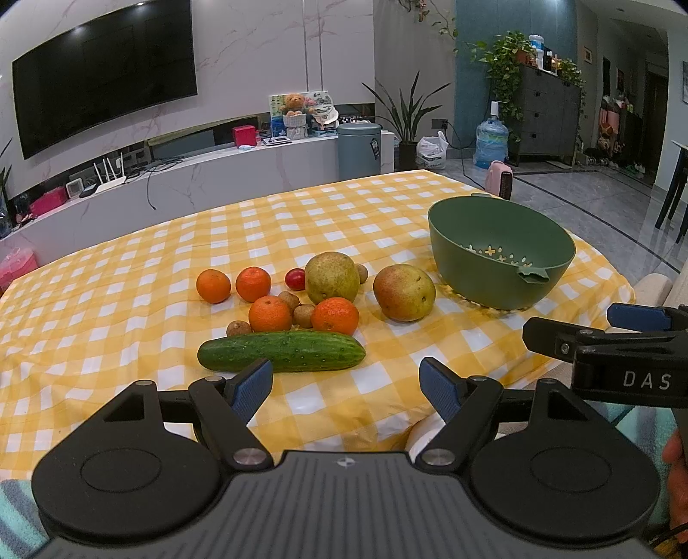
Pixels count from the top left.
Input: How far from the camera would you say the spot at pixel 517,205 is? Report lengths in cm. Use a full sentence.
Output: The spot at pixel 517,205 sits 42.5 cm from the camera.
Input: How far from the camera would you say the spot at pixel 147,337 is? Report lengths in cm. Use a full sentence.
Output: The spot at pixel 147,337 sits 32.8 cm from the camera.
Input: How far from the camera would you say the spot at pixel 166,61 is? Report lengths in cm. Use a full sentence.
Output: The spot at pixel 166,61 sits 125.9 cm from the camera.
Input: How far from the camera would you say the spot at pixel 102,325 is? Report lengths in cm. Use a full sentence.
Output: The spot at pixel 102,325 sits 35.1 cm from the camera.
